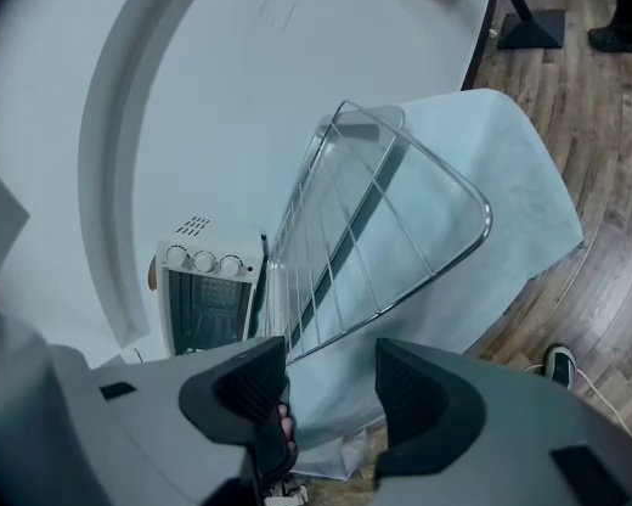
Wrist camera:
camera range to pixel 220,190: 589 mm
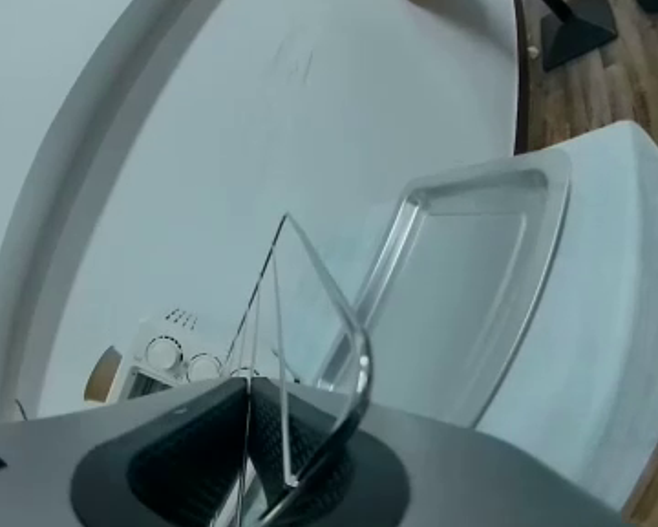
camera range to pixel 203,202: 649 mm
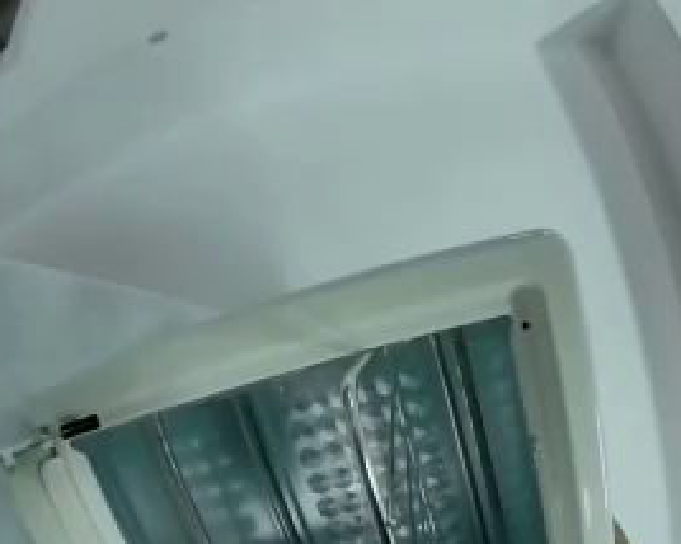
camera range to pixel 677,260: 490 mm
